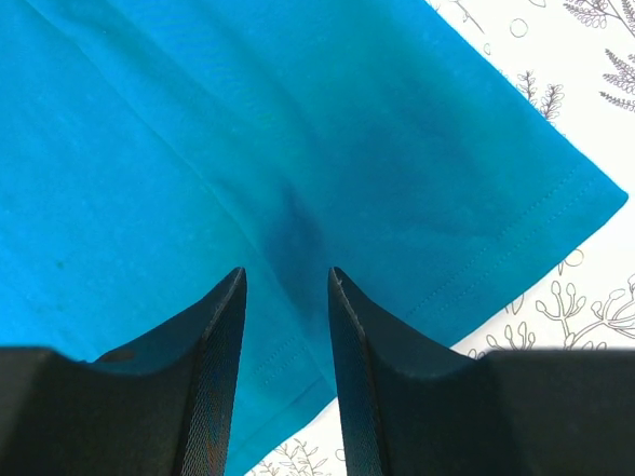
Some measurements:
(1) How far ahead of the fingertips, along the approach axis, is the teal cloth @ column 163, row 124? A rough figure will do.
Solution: 0.06 m
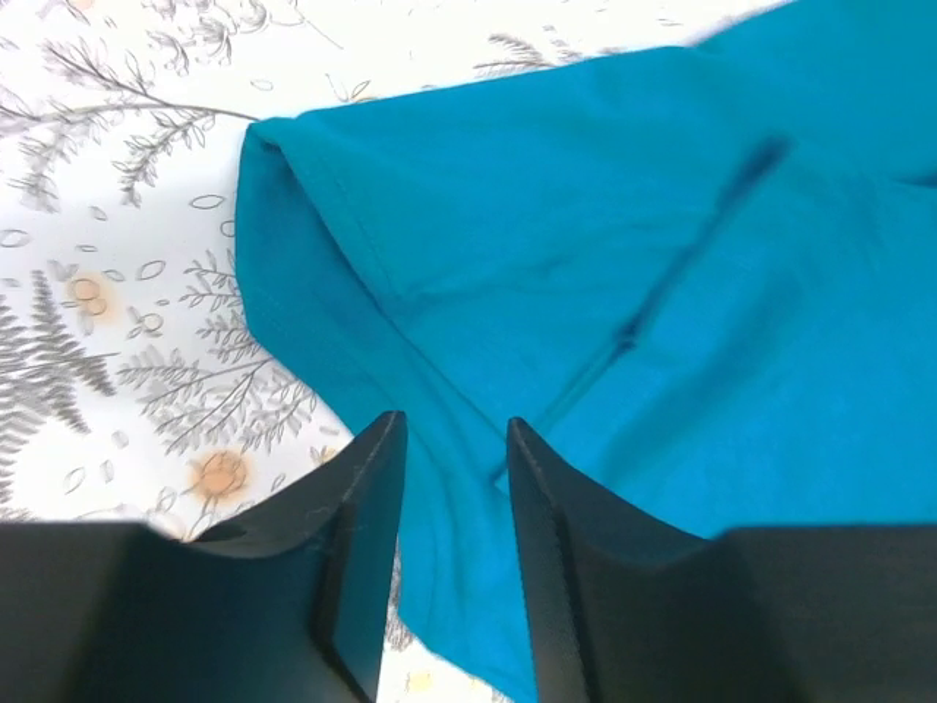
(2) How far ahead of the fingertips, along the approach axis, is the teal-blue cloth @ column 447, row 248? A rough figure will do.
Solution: 0.08 m
